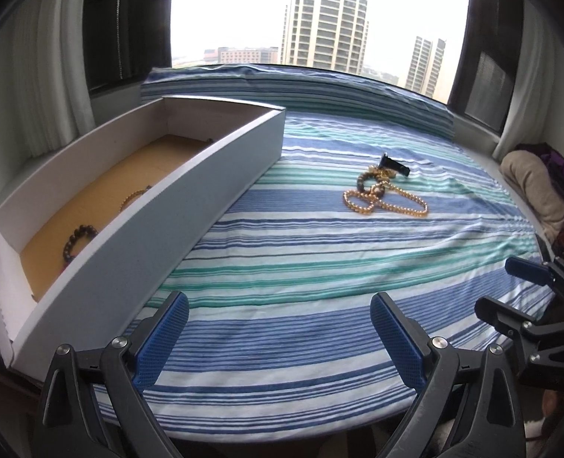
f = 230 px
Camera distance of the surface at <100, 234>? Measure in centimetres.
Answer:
13.9cm or so.
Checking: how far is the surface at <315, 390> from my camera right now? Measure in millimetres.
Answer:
About 165mm.
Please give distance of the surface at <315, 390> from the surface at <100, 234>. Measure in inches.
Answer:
I get 8.8in.
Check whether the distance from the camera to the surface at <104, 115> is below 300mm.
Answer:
No
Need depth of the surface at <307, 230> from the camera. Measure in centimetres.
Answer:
That's 30.2cm.
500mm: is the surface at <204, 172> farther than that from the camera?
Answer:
No
